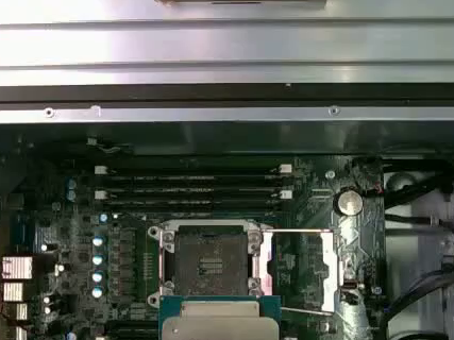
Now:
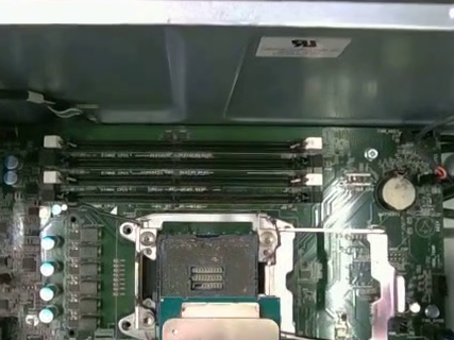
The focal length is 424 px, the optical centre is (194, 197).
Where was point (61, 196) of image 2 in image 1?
[107, 208]
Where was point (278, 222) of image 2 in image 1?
[261, 225]
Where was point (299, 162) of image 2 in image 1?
[276, 181]
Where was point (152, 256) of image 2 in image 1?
[171, 250]
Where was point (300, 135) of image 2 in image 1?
[277, 162]
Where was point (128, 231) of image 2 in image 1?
[154, 232]
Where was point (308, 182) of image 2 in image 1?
[282, 196]
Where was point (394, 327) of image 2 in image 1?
[349, 302]
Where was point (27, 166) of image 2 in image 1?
[81, 186]
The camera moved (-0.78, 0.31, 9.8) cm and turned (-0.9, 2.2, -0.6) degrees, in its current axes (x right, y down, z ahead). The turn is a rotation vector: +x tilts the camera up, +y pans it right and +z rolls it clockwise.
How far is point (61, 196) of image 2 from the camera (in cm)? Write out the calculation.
Match in image 1: (107, 208)
Lens distortion: small
Corrected for the turn = (107, 208) rotated by (0.9, -2.2, 0.6) degrees = (90, 200)
Disparity in x = 90 - 61 = 29 px
Pixels from centre = 90 - 194 = -104 px
Depth = (focal length * move right - pixels from centre * move ahead) / disparity = (424 * (-0.78) - (-104) * 9.8) / 29 = (-330.72 - (-1019.2)) / 29 = 688.48 / 29 = 23.7 cm
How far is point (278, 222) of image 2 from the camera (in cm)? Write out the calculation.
Match in image 1: (261, 225)
Lens distortion: small
Corrected for the turn = (261, 225) rotated by (0.9, -2.2, 0.6) degrees = (244, 219)
Disparity in x = 244 - 278 = -34 px
Pixels from centre = 244 - 194 = 50 px
Depth = (focal length * move right - pixels from centre * move ahead) / disparity = (424 * (-0.78) - 50 * 9.8) / (-34) = (-330.72 - 490) / (-34) = -820.72 / (-34) = 24.1 cm
